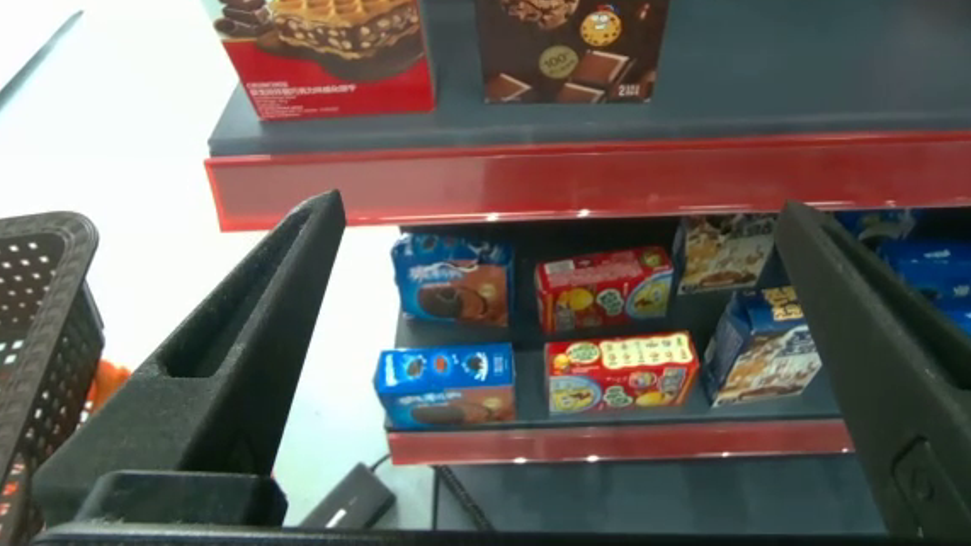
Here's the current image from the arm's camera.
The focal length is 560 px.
**How long is the dark blue cracker box near (444, 386) at its longest point? Roughly is fine. Tell me briefly.**
5 inches.

